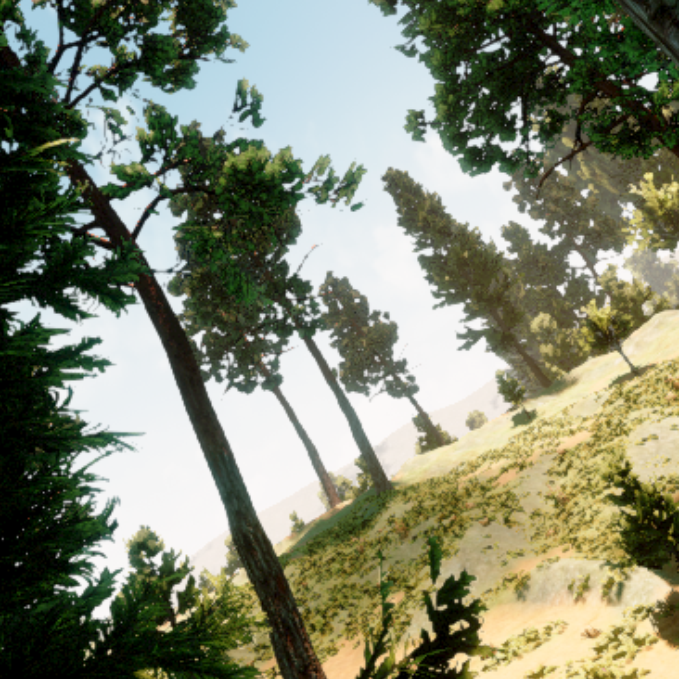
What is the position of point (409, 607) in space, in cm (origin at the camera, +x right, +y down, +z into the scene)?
(230, 884, 2091)

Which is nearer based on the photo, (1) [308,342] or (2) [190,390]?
(2) [190,390]

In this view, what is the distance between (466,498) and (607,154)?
6121 centimetres

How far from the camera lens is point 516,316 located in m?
54.1

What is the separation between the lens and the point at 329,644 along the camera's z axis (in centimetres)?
2332

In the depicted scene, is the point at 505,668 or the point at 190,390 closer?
the point at 190,390

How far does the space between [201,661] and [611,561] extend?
60.3 feet

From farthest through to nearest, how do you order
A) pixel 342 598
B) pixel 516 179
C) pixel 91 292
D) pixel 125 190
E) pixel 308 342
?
pixel 516 179, pixel 308 342, pixel 342 598, pixel 125 190, pixel 91 292

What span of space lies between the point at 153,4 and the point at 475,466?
31447 millimetres

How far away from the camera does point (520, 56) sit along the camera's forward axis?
18230mm

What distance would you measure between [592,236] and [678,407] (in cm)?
4625

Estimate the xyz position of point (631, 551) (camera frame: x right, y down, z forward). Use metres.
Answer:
(6.37, 4.56, 13.62)

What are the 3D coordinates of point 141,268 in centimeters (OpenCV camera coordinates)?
(-106, -39, 312)

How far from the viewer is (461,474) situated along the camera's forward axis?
121 ft

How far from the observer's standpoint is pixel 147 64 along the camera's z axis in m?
10.9

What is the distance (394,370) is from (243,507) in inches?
1893

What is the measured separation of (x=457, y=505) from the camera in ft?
90.6

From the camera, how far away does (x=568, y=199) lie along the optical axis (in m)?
66.2

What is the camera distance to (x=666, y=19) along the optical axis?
1.49m

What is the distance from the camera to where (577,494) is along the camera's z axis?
23594 mm

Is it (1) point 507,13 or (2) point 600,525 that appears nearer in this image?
(1) point 507,13

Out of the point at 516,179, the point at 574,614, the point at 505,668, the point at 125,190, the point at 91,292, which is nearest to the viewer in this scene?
the point at 91,292

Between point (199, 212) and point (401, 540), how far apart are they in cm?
2758
